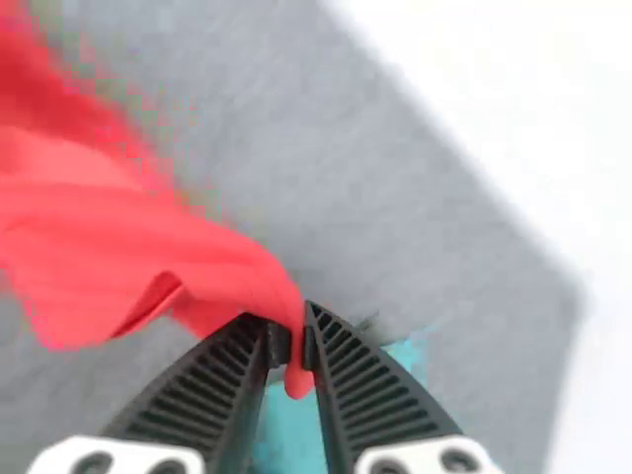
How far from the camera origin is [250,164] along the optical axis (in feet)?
1.259

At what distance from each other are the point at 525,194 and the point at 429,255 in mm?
160

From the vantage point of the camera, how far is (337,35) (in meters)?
0.470

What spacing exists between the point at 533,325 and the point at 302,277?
0.337 m

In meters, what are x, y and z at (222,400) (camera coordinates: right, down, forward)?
(-0.021, 0.034, 0.093)

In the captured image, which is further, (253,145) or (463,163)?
(463,163)

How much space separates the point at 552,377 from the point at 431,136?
33.6cm

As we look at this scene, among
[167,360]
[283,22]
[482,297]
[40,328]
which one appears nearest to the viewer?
[40,328]

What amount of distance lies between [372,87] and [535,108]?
0.559 ft

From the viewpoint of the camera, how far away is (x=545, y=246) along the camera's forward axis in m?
0.582

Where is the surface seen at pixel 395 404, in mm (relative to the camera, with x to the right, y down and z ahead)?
(14, 34, 91)

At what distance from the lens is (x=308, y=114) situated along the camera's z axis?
0.429 m

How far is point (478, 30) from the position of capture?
1.438ft

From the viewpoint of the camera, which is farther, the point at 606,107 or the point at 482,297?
the point at 482,297

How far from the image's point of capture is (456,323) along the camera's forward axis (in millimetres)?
486

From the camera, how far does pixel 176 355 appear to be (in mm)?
320

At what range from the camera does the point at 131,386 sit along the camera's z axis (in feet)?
0.985
